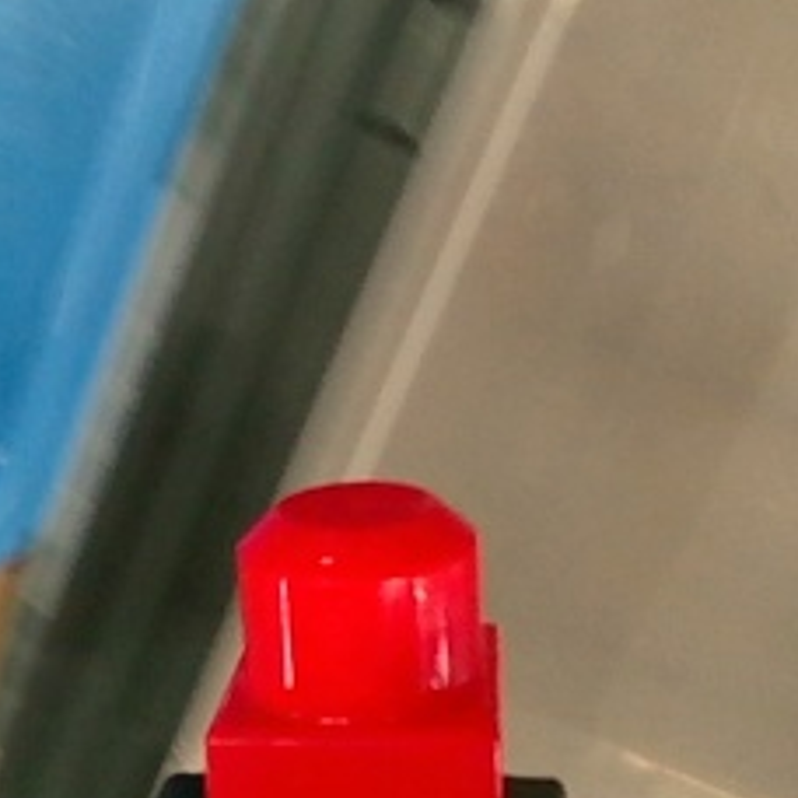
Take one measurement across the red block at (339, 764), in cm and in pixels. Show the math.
Physical span ≈ 3.0 cm
Opposite edges: (208, 764), (498, 764)
Span in the image = 498 - 208 = 290 px
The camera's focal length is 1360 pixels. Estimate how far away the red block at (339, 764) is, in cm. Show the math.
Distance = focal length · physical span / span in the image = 1360 · 3.0 / 290 = 14.1 cm
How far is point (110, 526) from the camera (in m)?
0.234
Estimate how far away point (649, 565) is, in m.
0.407
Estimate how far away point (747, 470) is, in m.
0.398
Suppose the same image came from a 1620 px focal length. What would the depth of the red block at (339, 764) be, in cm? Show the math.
Distance = focal length · physical span / span in the image = 1620 · 3.0 / 290 = 16.8 cm
